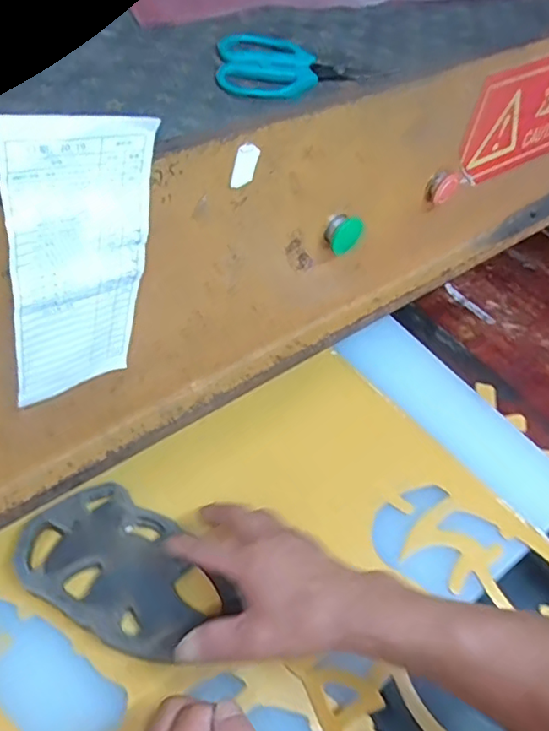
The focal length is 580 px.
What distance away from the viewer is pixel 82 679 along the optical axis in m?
0.466

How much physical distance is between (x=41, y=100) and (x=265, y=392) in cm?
40.3

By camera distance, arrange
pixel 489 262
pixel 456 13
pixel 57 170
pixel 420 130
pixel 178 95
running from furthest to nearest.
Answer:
pixel 489 262 > pixel 456 13 > pixel 420 130 > pixel 178 95 > pixel 57 170

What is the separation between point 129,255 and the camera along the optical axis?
1.324 feet

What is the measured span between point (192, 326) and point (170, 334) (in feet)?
0.076

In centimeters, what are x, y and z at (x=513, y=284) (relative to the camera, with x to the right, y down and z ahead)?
(36.1, -12.3, 87.8)

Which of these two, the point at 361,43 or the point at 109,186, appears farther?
the point at 361,43

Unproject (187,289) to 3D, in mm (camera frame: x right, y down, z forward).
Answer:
(-71, -62, 476)

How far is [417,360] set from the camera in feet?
2.412

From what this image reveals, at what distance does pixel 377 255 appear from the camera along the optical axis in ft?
2.143

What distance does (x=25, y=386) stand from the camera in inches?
16.22

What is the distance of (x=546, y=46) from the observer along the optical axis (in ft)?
1.868

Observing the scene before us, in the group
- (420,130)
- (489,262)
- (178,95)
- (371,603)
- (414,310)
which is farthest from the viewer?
(489,262)

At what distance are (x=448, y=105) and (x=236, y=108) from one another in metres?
0.213

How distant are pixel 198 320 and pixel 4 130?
0.238 meters

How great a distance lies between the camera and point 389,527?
0.575 m

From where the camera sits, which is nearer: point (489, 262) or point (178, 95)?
point (178, 95)

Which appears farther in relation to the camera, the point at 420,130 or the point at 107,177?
the point at 420,130

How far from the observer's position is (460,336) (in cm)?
79.0

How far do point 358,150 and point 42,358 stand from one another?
12.23 inches

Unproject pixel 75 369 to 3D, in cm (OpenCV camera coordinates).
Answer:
(-15.1, 0.3, 44.2)

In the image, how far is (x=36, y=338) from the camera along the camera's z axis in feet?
1.280

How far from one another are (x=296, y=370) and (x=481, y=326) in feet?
0.925
